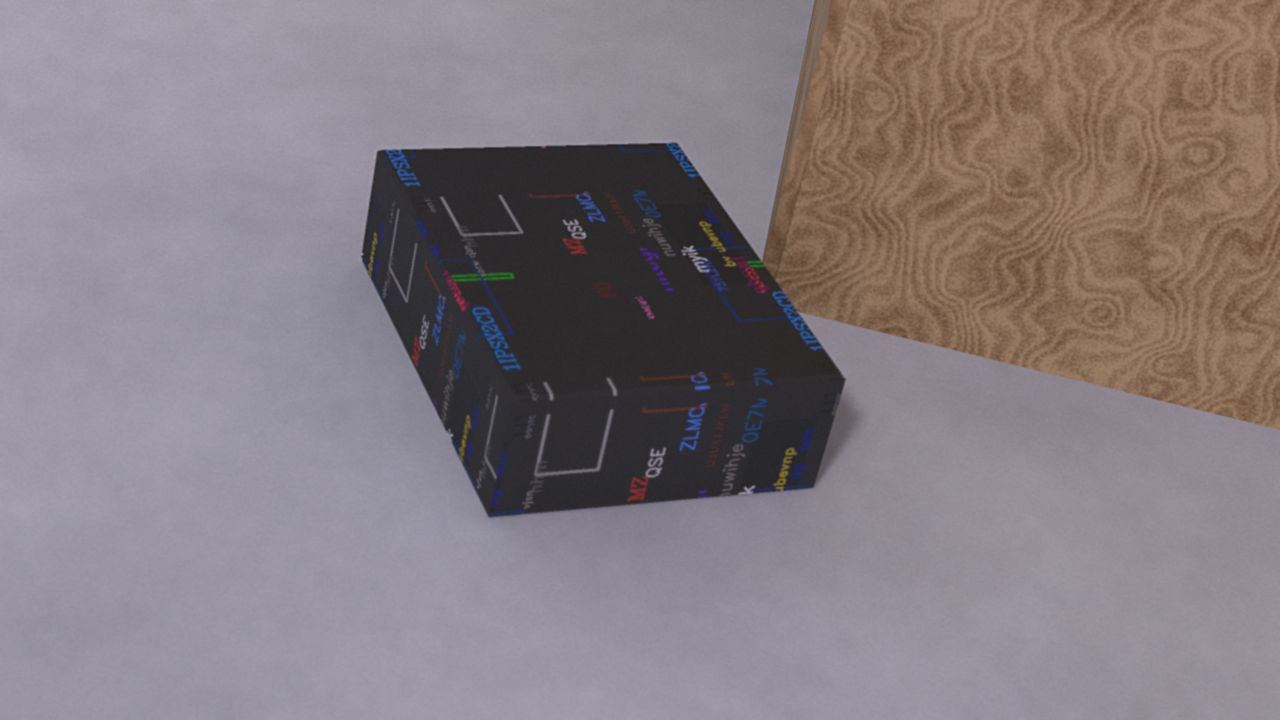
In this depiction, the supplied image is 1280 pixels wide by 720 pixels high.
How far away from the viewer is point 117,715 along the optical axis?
0.402 m

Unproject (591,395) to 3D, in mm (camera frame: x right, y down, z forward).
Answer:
(-9, 7, 455)

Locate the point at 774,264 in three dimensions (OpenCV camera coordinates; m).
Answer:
(0.031, -0.022, 0.548)

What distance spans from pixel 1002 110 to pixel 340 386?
0.503 ft

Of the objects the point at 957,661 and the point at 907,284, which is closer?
the point at 957,661

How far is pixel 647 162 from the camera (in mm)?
532

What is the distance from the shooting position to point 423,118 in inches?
23.20

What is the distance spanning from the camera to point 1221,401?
1.790ft

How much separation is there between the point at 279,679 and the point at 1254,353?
0.242 meters

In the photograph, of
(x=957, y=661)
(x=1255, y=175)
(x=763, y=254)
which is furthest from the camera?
(x=763, y=254)

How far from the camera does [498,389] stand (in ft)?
1.491

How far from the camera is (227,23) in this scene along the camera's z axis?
610 millimetres

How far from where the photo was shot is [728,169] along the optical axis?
598 millimetres

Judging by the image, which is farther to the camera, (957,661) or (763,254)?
(763,254)

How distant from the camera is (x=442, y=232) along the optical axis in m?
0.492

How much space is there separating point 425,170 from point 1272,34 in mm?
180

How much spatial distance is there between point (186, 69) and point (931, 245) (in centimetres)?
19.0

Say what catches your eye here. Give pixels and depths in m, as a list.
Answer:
- box [594,327]: 0.474 m
